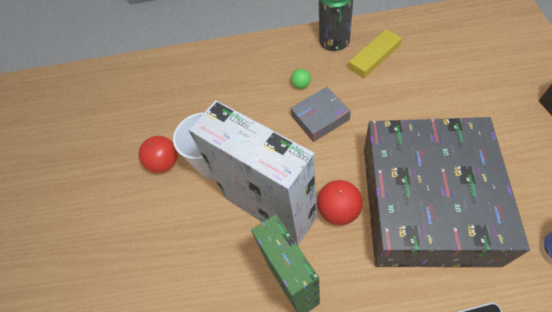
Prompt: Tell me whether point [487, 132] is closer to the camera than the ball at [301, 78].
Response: Yes.

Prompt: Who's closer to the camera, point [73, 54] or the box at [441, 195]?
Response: The box at [441, 195].

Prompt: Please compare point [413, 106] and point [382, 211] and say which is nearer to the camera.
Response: Point [382, 211].

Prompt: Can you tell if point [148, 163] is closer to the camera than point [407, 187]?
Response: No.

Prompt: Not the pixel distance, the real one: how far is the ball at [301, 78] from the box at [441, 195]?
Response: 34.3 centimetres.

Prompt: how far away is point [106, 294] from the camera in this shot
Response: 61.8 centimetres.

